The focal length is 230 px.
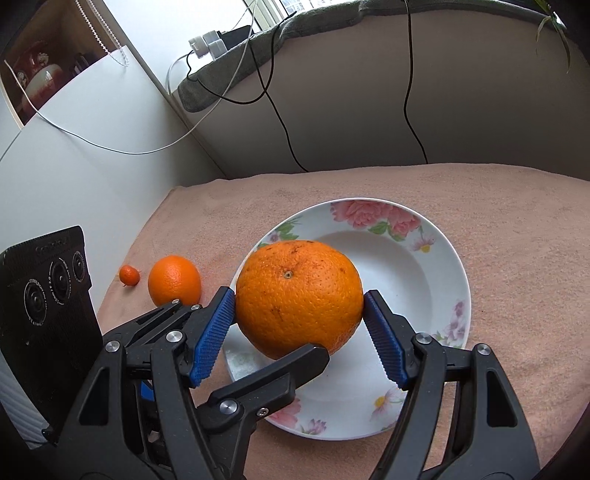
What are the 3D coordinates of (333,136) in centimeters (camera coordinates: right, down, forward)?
(6.5, -17.0, 36.9)

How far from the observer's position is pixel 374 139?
0.34 metres

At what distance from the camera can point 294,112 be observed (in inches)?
14.01

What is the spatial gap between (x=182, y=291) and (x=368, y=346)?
180 millimetres

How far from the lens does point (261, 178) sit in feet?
1.06

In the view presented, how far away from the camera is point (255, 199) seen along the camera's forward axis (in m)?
0.29

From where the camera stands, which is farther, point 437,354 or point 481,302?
point 481,302

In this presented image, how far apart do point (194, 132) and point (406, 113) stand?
1.580ft

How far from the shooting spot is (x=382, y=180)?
0.23 meters

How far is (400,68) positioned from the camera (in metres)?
0.23

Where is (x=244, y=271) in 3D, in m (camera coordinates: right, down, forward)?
(-0.028, 0.021, 0.119)

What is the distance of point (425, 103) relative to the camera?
0.837 feet

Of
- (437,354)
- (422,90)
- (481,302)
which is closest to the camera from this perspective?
(437,354)

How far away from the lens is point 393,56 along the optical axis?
21.9 centimetres

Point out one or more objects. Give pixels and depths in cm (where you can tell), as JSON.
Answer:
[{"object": "large orange", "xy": [299, 299], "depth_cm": 9.8}, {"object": "soft pink towel-like cloth", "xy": [516, 207]}, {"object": "tiny kumquat", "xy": [129, 275], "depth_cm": 30.9}, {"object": "plate", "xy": [439, 259], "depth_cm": 12.8}]

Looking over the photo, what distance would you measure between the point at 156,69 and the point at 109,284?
0.50 meters

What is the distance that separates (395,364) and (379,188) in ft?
0.61

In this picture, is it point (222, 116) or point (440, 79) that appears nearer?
point (440, 79)
